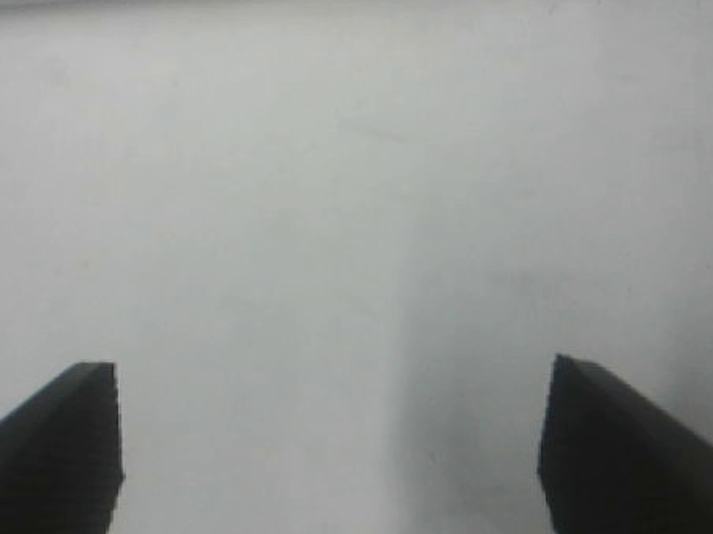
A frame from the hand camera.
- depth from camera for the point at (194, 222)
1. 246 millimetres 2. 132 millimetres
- 1.
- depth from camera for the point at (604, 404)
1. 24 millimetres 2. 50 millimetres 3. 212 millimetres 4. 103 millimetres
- 4.
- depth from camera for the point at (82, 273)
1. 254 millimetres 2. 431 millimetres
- 1.
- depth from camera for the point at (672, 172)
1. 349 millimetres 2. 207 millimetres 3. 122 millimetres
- 2.
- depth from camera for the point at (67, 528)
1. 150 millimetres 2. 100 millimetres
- 2.
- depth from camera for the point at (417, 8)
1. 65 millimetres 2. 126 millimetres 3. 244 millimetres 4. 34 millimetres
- 3.
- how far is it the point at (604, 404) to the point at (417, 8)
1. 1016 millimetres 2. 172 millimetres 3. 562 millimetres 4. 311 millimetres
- 2.
